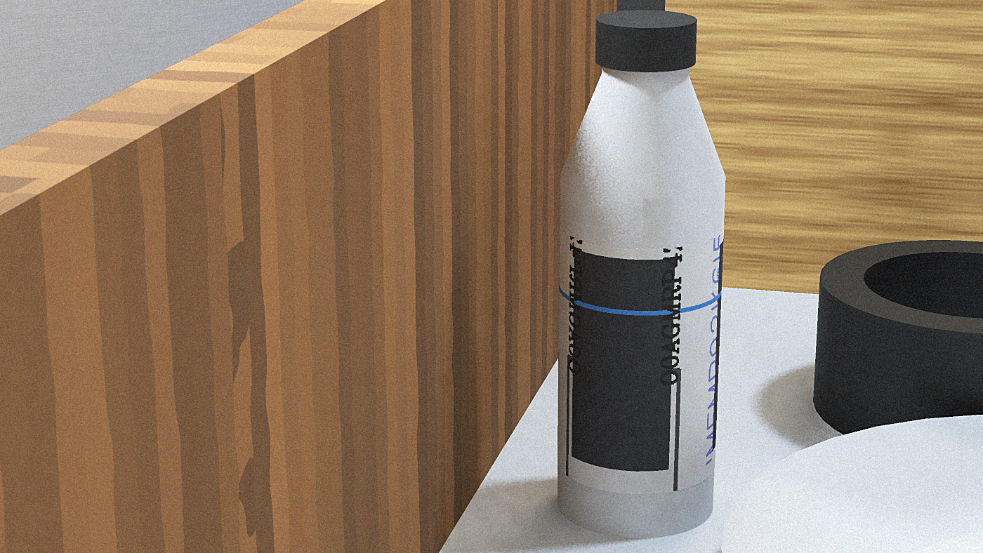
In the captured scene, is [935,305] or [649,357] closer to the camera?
[649,357]

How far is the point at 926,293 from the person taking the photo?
70.7 cm

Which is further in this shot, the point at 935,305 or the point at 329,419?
the point at 935,305

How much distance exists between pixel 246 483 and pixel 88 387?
0.281 ft

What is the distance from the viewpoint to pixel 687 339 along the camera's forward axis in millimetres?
564

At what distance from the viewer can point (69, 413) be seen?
0.318m

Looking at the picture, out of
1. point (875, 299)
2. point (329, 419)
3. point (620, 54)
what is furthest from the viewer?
point (875, 299)

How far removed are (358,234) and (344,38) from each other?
0.169ft

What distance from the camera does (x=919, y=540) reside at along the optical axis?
1.860ft

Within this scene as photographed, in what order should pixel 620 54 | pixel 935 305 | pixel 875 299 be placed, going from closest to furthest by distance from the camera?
pixel 620 54
pixel 875 299
pixel 935 305

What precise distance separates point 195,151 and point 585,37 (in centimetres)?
39.5

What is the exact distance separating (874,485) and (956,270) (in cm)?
15.0

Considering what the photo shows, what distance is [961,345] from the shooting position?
620 millimetres

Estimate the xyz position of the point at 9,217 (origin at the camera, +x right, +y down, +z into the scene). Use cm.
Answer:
(-7.5, -0.9, 29.2)

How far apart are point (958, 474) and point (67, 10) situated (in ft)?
9.047

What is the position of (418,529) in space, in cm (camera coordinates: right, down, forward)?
(-2.1, 7.4, 54.6)

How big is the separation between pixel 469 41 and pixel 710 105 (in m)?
0.534

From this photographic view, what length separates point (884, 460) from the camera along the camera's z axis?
0.593m

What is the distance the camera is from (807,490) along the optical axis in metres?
0.571

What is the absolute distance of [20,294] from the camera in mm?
297

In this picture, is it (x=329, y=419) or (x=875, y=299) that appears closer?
(x=329, y=419)

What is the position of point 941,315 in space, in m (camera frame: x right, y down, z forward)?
(0.153, 0.013, 0.634)

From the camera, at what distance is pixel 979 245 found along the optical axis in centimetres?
71.0
